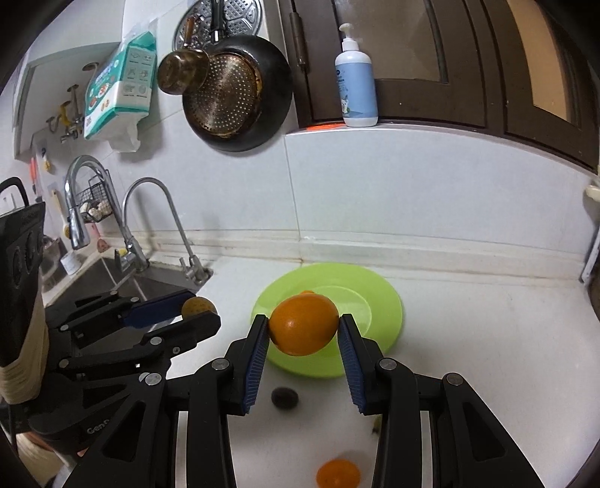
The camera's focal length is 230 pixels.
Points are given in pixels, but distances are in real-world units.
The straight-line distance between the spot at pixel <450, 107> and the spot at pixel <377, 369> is 44 centimetres.
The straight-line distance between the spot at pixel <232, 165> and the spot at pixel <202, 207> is 14 centimetres.
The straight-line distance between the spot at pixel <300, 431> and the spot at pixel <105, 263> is 94 centimetres.
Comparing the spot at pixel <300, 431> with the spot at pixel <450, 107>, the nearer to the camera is the spot at pixel <300, 431>.
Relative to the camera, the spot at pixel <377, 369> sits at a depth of 7 centimetres.
